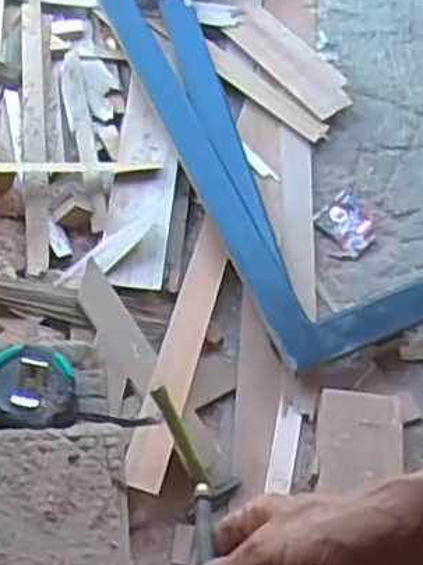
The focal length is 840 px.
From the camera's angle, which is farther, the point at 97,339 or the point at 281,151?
the point at 281,151

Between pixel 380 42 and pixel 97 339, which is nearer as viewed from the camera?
pixel 97 339

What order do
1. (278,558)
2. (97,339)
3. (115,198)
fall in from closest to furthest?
(278,558) → (97,339) → (115,198)

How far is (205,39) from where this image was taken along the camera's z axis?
158.3cm

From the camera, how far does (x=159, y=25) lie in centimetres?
156.2

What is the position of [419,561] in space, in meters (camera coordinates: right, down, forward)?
(0.104, 0.140, 0.428)

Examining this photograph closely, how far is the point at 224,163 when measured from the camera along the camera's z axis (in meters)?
1.445

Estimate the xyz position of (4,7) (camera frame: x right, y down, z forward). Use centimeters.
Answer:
(-39.5, -52.6, 159.4)

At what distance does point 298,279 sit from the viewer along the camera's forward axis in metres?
1.411

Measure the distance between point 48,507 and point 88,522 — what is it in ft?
0.089

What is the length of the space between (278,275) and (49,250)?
1.226 ft

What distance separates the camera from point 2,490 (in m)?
0.521

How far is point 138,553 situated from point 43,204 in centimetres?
57.5

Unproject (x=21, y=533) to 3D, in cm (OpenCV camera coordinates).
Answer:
(-11.6, 15.4, 51.0)

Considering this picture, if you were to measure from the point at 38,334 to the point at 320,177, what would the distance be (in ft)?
1.871

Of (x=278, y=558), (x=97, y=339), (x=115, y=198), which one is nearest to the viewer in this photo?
(x=278, y=558)

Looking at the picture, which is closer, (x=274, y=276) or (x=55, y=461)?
(x=55, y=461)

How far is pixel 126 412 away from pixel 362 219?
0.548 metres

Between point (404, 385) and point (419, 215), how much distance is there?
0.323 m

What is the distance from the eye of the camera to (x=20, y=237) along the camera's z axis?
1.378 m

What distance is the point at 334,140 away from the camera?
1507 mm

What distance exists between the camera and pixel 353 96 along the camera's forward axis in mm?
1556

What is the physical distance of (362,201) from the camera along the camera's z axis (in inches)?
58.31
